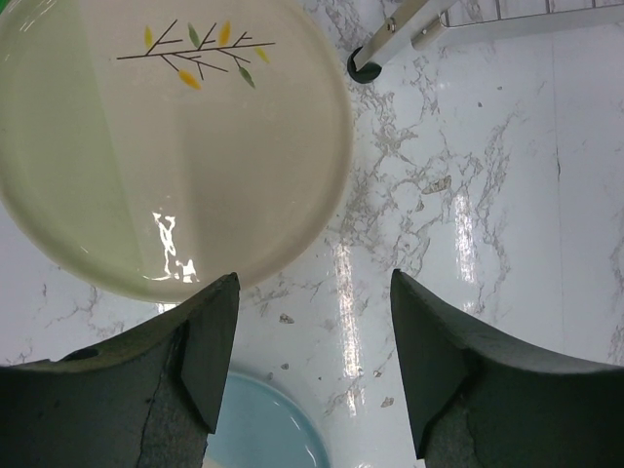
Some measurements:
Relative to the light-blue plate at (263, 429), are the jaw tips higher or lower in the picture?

Higher.

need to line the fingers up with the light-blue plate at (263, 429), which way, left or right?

Left.

